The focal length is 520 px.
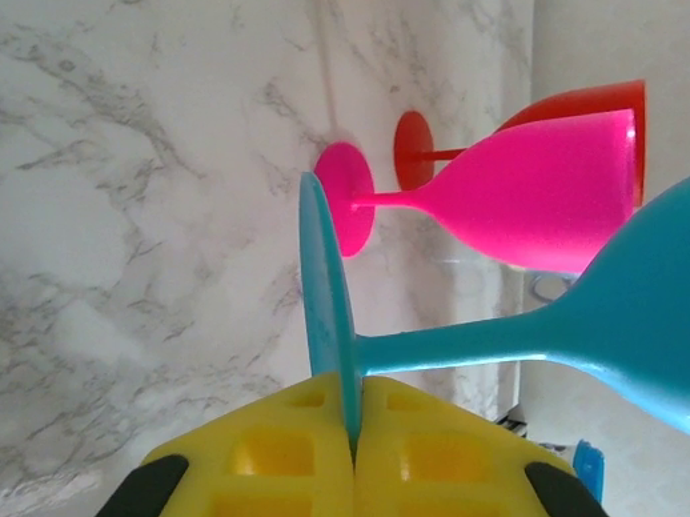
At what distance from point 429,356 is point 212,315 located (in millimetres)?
160

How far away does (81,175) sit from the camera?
0.191 meters

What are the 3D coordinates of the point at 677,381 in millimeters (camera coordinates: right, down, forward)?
(67, 25, 103)

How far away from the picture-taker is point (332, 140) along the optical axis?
325 millimetres

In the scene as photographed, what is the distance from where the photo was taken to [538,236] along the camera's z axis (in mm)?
249

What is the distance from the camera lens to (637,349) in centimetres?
10.6

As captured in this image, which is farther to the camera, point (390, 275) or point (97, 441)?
point (390, 275)

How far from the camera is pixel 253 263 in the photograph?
0.888ft

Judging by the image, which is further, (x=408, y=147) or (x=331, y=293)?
(x=408, y=147)

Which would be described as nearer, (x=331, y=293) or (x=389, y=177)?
(x=331, y=293)

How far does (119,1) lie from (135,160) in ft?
0.201

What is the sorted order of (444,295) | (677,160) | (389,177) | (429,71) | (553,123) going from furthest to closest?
1. (677,160)
2. (444,295)
3. (429,71)
4. (389,177)
5. (553,123)

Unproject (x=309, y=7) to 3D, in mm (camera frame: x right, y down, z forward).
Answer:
(-21, -148, 301)

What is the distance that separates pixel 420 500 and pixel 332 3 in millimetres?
321

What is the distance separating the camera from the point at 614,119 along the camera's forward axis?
0.233 meters

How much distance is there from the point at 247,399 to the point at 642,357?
205 mm

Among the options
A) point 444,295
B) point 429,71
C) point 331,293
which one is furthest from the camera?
point 444,295

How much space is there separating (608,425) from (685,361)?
28.53 inches

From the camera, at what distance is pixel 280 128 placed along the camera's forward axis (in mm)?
284

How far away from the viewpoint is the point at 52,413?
0.186m

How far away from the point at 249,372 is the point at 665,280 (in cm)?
20.9

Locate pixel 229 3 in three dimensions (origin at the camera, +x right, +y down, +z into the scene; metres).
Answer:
(-0.056, -0.124, 0.249)

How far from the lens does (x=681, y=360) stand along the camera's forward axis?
10.2cm
